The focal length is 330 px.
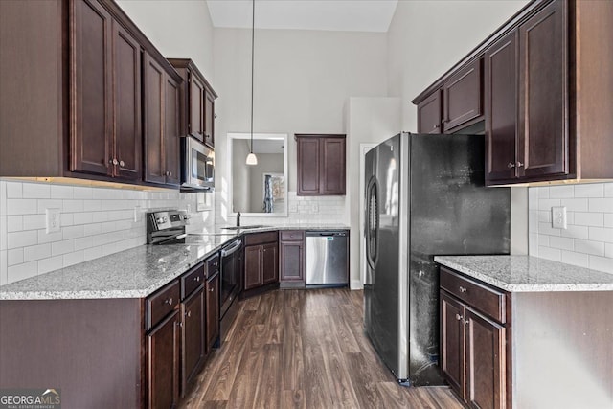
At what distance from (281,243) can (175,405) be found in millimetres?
2867

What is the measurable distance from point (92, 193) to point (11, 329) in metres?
0.89

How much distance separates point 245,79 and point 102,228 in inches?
147

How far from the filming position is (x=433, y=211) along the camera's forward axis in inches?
85.1

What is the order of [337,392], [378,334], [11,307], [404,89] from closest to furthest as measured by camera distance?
[11,307] → [337,392] → [378,334] → [404,89]

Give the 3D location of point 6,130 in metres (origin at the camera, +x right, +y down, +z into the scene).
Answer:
(-1.25, -0.31, 1.35)

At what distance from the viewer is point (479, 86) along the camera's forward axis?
86.4 inches

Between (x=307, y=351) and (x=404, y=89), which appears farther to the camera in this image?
(x=404, y=89)

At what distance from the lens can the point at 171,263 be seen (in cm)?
189

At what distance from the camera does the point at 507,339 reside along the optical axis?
1552 millimetres

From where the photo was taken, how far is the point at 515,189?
220 cm

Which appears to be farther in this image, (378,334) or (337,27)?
(337,27)

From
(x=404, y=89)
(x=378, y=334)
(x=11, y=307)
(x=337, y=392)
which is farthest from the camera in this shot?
(x=404, y=89)

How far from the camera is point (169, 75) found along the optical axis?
2.50 metres

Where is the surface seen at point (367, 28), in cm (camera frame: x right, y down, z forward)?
(98, -283, 523)

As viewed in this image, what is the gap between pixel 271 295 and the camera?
429 centimetres

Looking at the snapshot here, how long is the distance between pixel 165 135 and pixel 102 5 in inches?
36.7

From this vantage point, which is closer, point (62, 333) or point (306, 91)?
point (62, 333)

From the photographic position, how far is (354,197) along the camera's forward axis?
460 cm

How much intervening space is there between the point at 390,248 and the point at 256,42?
4.29m

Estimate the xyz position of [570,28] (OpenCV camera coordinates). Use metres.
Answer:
(1.19, -0.80, 1.47)

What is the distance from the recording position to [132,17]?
251 centimetres

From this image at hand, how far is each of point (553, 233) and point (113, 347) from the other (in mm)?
2450
